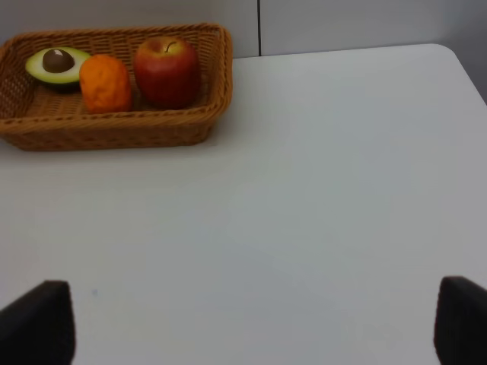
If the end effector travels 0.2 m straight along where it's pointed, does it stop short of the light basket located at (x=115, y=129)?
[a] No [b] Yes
[b] Yes
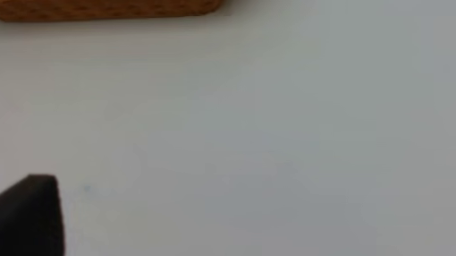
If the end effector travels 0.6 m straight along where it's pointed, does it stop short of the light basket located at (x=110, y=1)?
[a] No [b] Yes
[a] No
